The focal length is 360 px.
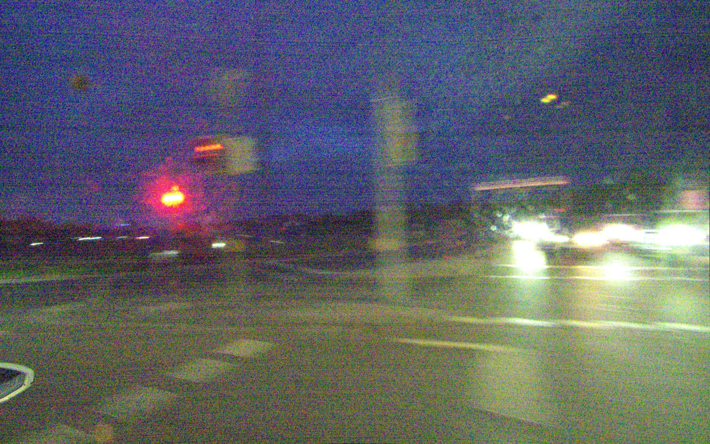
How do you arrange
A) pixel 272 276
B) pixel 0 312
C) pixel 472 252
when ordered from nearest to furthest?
pixel 0 312 → pixel 272 276 → pixel 472 252

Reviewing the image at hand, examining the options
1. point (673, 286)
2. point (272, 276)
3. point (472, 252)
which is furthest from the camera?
point (472, 252)

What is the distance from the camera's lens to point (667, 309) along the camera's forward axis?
18.7 feet

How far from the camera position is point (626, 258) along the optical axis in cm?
1297

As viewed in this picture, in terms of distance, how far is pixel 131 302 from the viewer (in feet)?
23.3

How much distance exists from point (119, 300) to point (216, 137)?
403 centimetres

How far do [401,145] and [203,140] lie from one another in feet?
10.8

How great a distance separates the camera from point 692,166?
59770 millimetres

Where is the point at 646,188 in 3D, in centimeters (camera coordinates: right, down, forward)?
(6030, -805, 7524)

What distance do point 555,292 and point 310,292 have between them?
4.84m

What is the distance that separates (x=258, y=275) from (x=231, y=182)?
192 inches

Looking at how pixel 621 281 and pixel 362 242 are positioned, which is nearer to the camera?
pixel 621 281

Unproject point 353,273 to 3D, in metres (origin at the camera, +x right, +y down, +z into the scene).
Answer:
(-0.04, 1.12, 9.32)

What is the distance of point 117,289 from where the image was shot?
904cm

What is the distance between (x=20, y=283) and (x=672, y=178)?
3346 inches

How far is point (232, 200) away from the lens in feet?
20.7

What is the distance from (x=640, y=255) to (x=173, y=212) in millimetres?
18263

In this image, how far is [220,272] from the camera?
11981mm

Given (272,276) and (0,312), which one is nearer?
(0,312)

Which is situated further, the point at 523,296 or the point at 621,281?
the point at 621,281

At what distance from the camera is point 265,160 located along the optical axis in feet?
60.9

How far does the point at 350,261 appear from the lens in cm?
1421

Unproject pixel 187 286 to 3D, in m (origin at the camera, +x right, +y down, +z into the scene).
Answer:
(-4.19, 1.39, 9.07)
